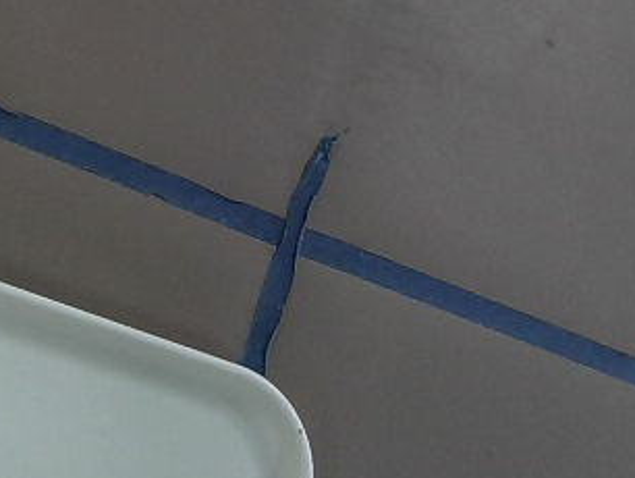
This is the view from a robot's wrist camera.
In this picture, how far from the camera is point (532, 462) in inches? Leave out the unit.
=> 13.8
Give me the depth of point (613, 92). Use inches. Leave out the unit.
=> 15.3
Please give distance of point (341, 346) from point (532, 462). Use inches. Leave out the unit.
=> 3.3
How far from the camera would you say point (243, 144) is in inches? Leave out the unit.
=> 12.7
